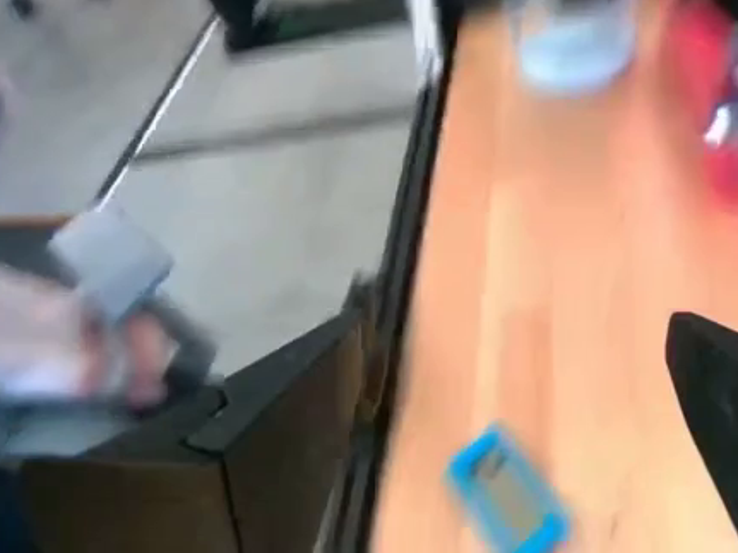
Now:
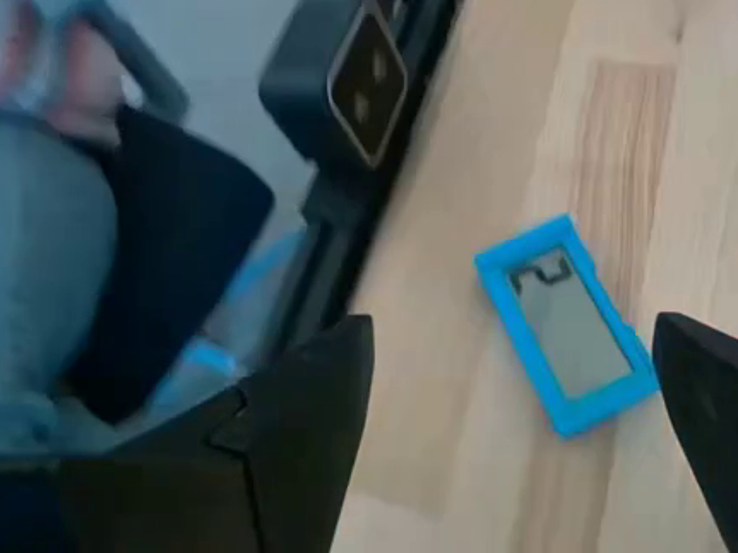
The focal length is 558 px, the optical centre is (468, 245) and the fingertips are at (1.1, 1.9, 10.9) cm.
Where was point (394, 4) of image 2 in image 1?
[370, 306]
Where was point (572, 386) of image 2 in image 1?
[520, 534]
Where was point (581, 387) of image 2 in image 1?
[525, 533]
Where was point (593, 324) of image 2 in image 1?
[524, 491]
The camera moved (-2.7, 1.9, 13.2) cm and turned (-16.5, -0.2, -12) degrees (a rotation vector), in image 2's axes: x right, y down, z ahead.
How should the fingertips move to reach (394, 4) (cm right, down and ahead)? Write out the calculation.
In image 1: (370, 306)
Lens distortion: small
Without the rotation = (370, 306) rotated by (16.5, 0.2, 12) degrees = (377, 123)
Parallax in y = 123 − 4 = 119 px
Pixels from centre = 123 − 245 = -122 px
Depth = (focal length × move down − pixels from centre × move ahead) / parallax = (558 × 1.9 − (-122) × 13.2) / 119 = (1060.2 − (-1610.4)) / 119 = 2670.6 / 119 = 22.4 cm
Right of the camera = (x − centre x) × depth / focal length = (394 − 468) × 22.4 / 558 = -3.0 cm
Down from the camera = (y − centre y) × depth / focal length = (4 − 245) × 22.4 / 558 = -9.7 cm
Offset = (right, down, depth) − fingertips = (-3.0, -9.7, 22.4) − (1.1, 1.9, 10.9) = (-4.1, -11.6, 11.5) cm
Would the fingertips close on that exact spot? no
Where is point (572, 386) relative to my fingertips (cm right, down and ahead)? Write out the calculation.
In image 1: (520, 534)
Lens distortion: small
Without the rotation = (520, 534) rotated by (16.5, 0.2, 12) degrees = (477, 357)
Parallax in x = 477 − 572 = -95 px
Pixels from centre = 477 − 468 = 9 px
Depth = (focal length × move right − pixels from centre × move ahead) / parallax = (558 × (-2.7) − 9 × 13.2) / (-95) = (-1506.6 − 118.8) / (-95) = -1625.4 / (-95) = 17.1 cm
Right of the camera = (x − centre x) × depth / focal length = (572 − 468) × 17.1 / 558 = 3.2 cm
Down from the camera = (y − centre y) × depth / focal length = (386 − 245) × 17.1 / 558 = 4.3 cm
Offset = (right, down, depth) − fingertips = (3.2, 4.3, 17.1) − (1.1, 1.9, 10.9) = (2.1, 2.4, 6.2) cm
Would the fingertips close on that exact spot? no
